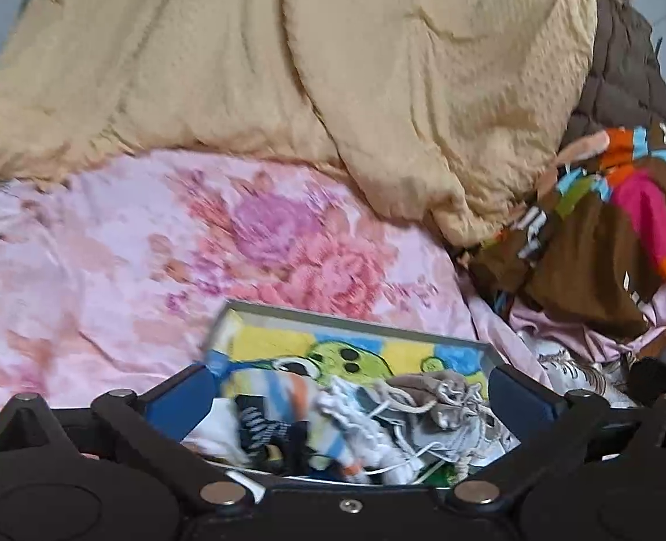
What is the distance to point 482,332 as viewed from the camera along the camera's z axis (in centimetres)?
59.6

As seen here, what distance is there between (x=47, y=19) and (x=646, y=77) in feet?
4.314

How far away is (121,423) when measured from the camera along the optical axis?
0.080m

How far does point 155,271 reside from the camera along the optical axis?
0.500 metres

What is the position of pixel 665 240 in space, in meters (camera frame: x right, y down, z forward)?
(0.472, -0.041, 0.483)

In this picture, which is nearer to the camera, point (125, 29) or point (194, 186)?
point (194, 186)

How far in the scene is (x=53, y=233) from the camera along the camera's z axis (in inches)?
16.66

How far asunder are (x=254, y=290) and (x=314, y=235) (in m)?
0.130

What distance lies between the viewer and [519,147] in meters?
0.706

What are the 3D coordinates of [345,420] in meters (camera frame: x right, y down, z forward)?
(0.009, 0.119, 0.329)

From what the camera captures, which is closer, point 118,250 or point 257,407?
point 257,407

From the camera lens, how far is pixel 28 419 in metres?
0.077

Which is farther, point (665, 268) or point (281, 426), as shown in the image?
point (665, 268)

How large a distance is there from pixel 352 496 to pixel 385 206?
2.043 ft

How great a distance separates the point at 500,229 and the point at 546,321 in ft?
0.625

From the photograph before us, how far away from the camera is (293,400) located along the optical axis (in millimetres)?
347

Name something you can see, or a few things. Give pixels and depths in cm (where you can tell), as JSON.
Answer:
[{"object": "pink rose-printed sheet", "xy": [127, 271], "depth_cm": 47.7}, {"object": "tray", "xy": [346, 317]}, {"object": "yellow blanket", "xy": [346, 39], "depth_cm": 78.8}]

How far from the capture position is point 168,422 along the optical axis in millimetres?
108
